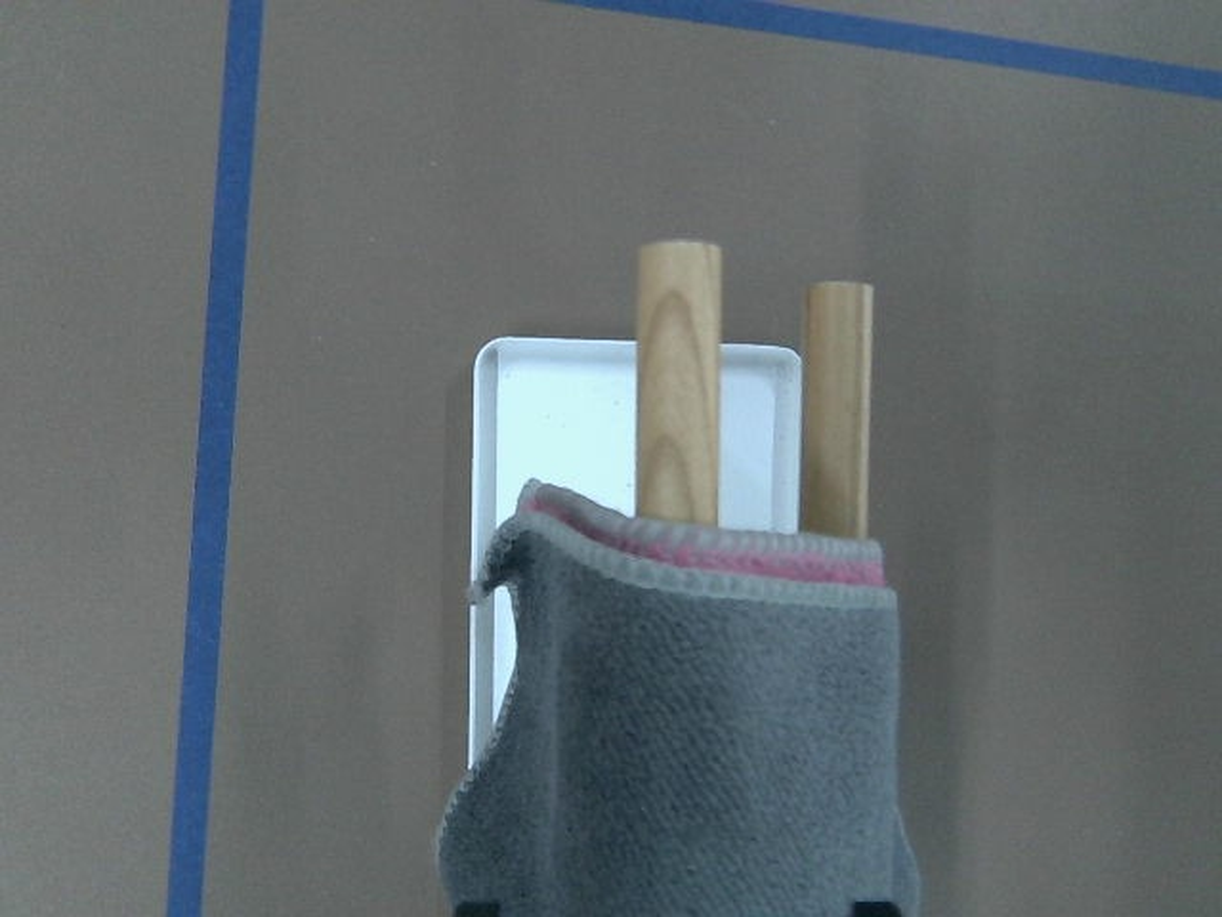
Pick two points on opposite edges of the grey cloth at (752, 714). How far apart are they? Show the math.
Actual size ≈ 7.7 cm
Endpoints: (501, 714), (896, 714)
Size in pixels = 896 - 501 = 395 px
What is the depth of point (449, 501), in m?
0.276
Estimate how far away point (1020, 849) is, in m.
0.305
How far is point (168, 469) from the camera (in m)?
0.264
